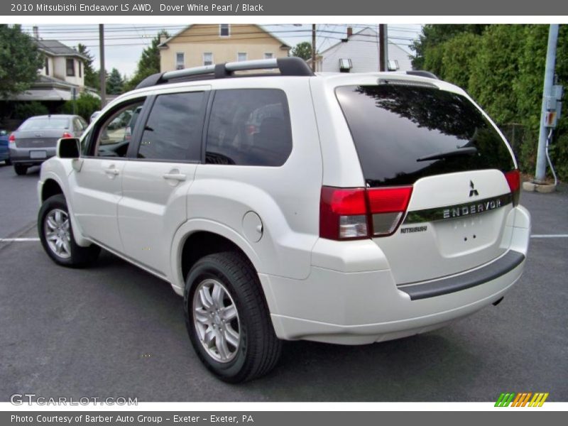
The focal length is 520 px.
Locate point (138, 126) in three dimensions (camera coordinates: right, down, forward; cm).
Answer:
(-117, -69, 416)

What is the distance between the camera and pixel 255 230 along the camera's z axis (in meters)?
2.86

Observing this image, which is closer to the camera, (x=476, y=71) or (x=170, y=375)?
(x=170, y=375)

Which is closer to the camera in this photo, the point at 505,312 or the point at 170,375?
the point at 170,375

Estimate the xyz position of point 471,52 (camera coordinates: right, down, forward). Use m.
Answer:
(5.69, -4.87, 15.74)

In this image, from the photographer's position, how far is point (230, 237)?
9.90ft

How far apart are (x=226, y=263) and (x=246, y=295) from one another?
0.26 m

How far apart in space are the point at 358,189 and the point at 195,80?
1.78 meters

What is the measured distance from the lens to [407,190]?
2680 mm

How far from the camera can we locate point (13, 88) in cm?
3400

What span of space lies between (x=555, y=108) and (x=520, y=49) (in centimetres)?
265

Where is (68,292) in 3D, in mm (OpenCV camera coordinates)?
(-2006, 737, 4820)

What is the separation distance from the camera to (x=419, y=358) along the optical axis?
11.7ft

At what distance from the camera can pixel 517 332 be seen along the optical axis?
13.0 ft

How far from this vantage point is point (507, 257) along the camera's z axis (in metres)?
3.33

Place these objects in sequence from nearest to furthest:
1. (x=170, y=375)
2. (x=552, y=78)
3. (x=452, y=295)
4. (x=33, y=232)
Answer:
(x=452, y=295) < (x=170, y=375) < (x=33, y=232) < (x=552, y=78)

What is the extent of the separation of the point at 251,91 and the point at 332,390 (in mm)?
1902

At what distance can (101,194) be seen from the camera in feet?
14.8

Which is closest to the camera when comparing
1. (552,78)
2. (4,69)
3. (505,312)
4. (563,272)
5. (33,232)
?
(505,312)

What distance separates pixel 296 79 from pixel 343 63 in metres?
0.78

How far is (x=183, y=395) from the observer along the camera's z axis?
3.09 meters

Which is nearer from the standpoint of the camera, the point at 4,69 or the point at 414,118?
the point at 414,118

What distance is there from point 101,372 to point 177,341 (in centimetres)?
62
